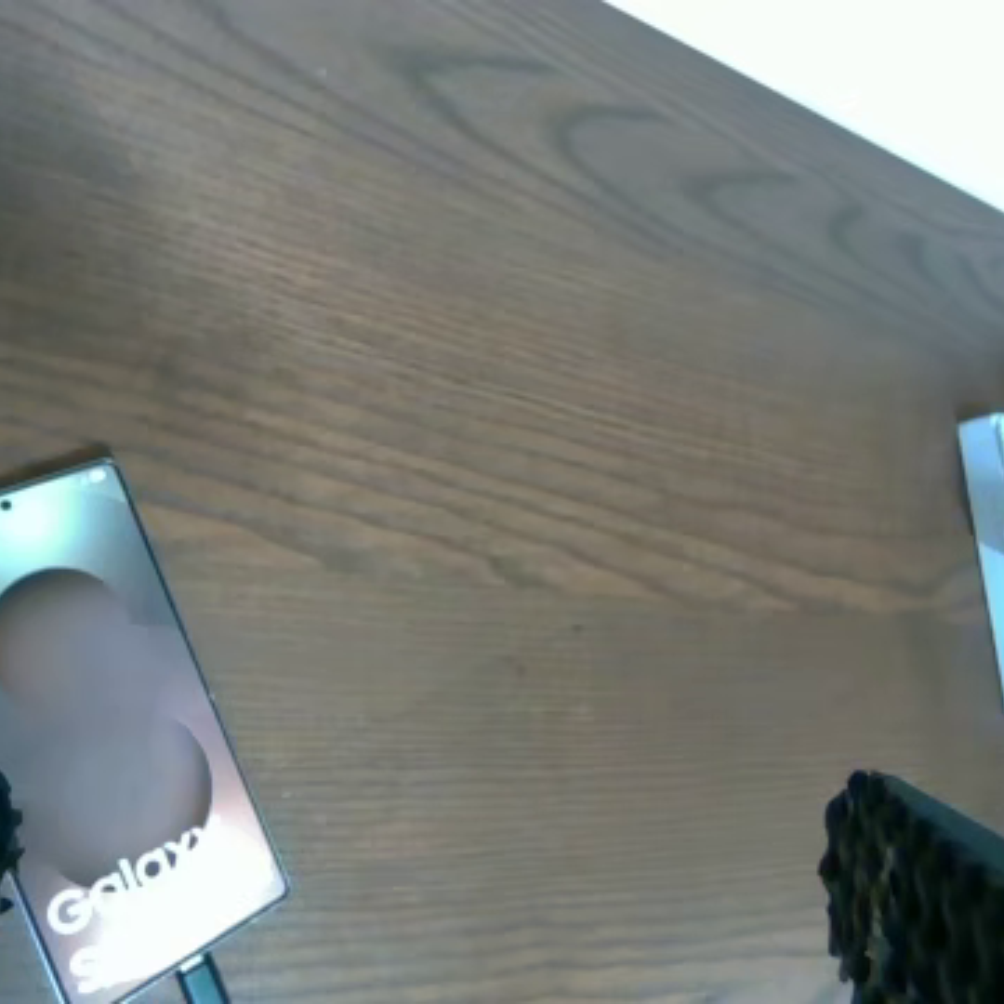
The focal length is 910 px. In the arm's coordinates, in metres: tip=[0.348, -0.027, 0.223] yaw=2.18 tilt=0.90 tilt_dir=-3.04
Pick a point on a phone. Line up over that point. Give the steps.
Phone: pixel (20, 567)
Going straight down, the gripper lands at: (34, 793)
Offset right in the picture ≈ -0.013 m
Offset up in the picture ≈ 0.069 m
Picture right, in the arm's axes = (cos(yaw), sin(yaw)) = (cos(2.18), sin(2.18)) = (-0.572, 0.820)
Picture up, in the arm's axes = (-sin(yaw), cos(yaw)) = (-0.820, -0.572)
Move = offset right × picture right + offset up × picture up = -0.013 × (-0.572, 0.820) + 0.069 × (-0.820, -0.572) = (-0.049, -0.050) m
Target = tip + move = (0.348, -0.027) + (-0.049, -0.050) = (0.299, -0.077) m
Length of the move = √((-0.049)² + (-0.050)²) = 0.070 m
Lined up before moving (within 0.02 m)? 0.070 ≥ 0.02, so no
